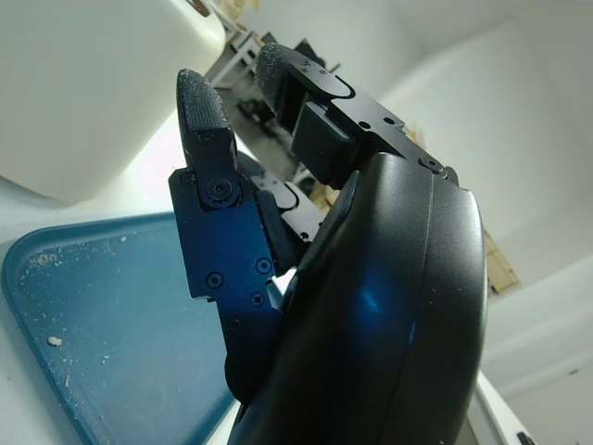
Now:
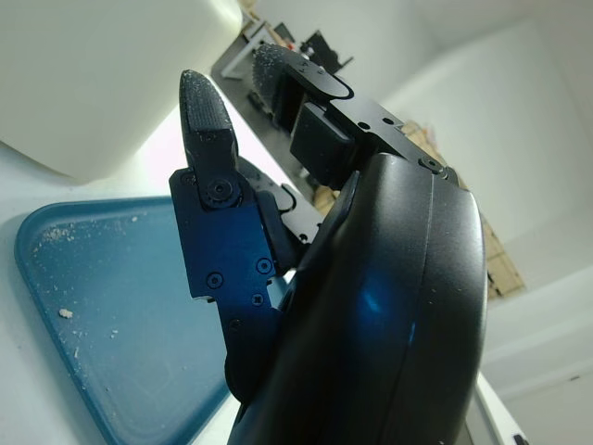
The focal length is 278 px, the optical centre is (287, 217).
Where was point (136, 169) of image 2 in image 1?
[125, 187]
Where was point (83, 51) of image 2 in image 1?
[66, 76]
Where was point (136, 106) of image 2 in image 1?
[121, 127]
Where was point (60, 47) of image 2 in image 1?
[42, 73]
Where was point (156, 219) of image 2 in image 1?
[145, 237]
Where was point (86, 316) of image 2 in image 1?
[76, 343]
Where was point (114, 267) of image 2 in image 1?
[104, 290]
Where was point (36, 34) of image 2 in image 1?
[17, 61]
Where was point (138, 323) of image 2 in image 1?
[130, 346]
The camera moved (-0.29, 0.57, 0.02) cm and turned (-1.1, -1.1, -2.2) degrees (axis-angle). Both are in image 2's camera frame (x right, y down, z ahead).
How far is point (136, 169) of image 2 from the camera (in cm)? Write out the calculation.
Match in image 1: (125, 187)
Lens distortion: small
Without the rotation = (125, 187) rotated by (1.1, 1.1, 2.2) degrees = (133, 176)
Shift in y = 176 - 169 = 7 px, too small to triangulate
Depth by eye ~ 22.8 cm
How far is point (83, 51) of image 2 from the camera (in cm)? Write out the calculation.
Match in image 1: (66, 76)
Lens distortion: small
Without the rotation = (66, 76) rotated by (1.1, 1.1, 2.2) degrees = (78, 63)
Shift in y = 63 - 51 = 12 px
Pixels from centre = 63 - 217 = -154 px
Depth = (focal length * move down - pixels from centre * move ahead) / shift = (278 * 0.57 - (-154) * 0.02) / 12 = (158.46 - (-3.08)) / 12 = 161.54 / 12 = 13.5 cm
